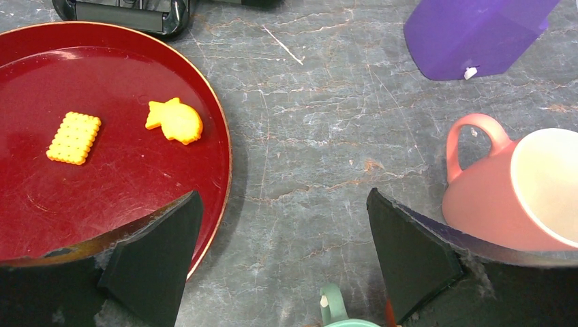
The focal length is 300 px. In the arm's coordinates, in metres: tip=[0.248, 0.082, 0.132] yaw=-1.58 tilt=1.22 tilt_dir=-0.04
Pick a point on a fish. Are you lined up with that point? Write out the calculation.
Fish: pixel (173, 115)
Spot straight below the gripper: (275, 227)
Error right in the image ≈ -0.096 m
Error up in the image ≈ 0.098 m
Image right, in the arm's axes = (cos(yaw), sin(yaw)) = (cos(-1.58), sin(-1.58)) = (-0.009, -1.000)
Image up, in the arm's axes = (-sin(yaw), cos(yaw)) = (1.000, -0.009)
Move = error right · image right + error up · image up = -0.096 · (-0.009, -1.000) + 0.098 · (1.000, -0.009) = (0.099, 0.095) m
Goal = tip + move = (0.248, 0.082) + (0.099, 0.095) = (0.347, 0.177) m
Distance to move = √(0.099² + 0.095²) = 0.137 m
Lined up (within 0.02 m)? 0.137 ≥ 0.02, so no
